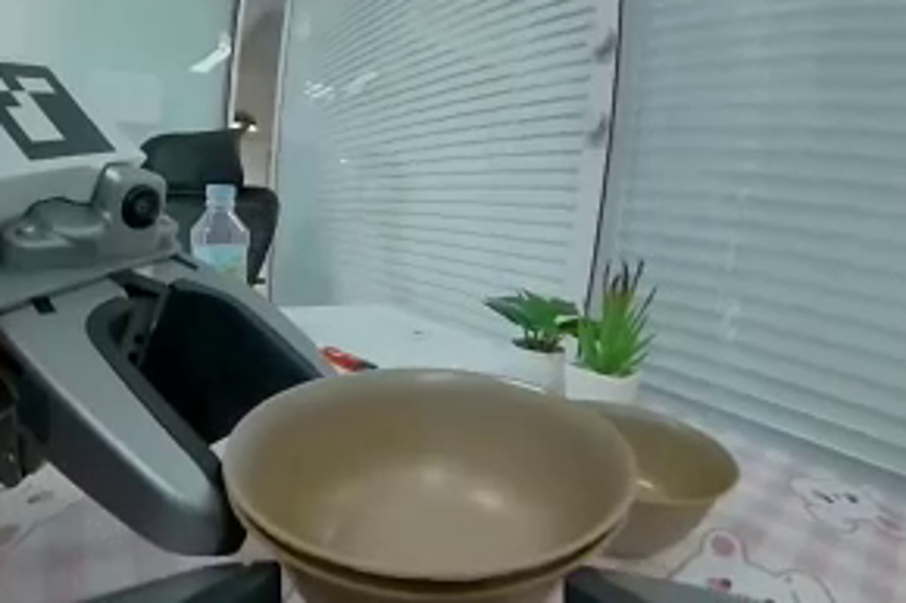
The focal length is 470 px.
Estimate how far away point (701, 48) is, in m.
0.390
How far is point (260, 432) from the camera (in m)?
0.129
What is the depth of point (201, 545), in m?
0.107
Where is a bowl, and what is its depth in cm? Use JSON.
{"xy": [688, 473], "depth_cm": 24.6}
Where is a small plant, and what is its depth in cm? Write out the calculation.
Pixel: (613, 338)
Edge pixels: (611, 373), (618, 267)
Size in pixels = sqrt((618 - 611)^2 + (373 - 267)^2) = 106 px
Real size ≈ 8.6 cm
Distance = focal length * real size / size in pixels = 470 * 8.6 / 106 = 38.1 cm
